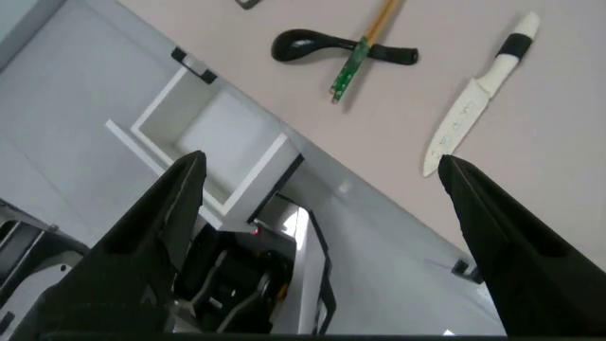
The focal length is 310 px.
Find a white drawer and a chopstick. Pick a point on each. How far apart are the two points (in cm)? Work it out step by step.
White drawer: at (201, 116), depth ≈ 83.5 cm
Chopstick: at (346, 80), depth ≈ 32.1 cm
Gap in the image plane ≈ 32.4 cm
Depth gap = 83.5 - 32.1 = 51.4 cm
Total distance = √(gap in the image plane² + depth gap²) = √(32.4² + 51.4²) = 60.8 cm
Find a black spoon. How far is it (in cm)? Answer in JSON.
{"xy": [297, 43], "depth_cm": 34.3}
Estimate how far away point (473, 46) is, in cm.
32.1
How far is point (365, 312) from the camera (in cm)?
101.0
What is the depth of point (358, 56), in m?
0.33
